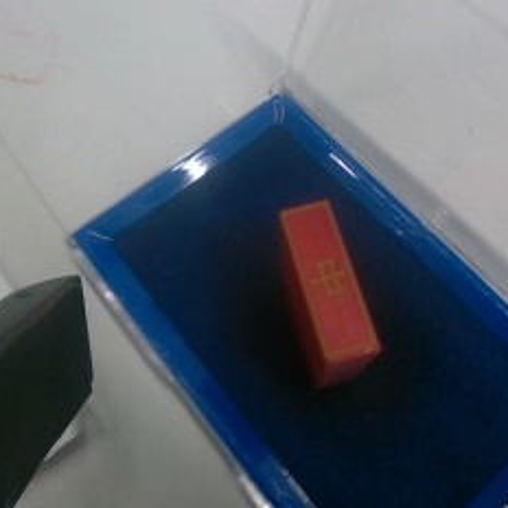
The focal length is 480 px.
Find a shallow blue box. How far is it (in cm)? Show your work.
Pixel: (425, 443)
Edges: (214, 435), (456, 254)
Apparent span = √((456 − 214)² + (435 − 254)²) = 302 px
Real span ≈ 8.2 cm
Distance from the camera = focal length × real span / apparent span = 480 × 8.2 / 302 = 13.0 cm
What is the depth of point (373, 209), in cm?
14.3
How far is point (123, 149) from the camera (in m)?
0.17
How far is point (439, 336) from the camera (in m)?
0.13
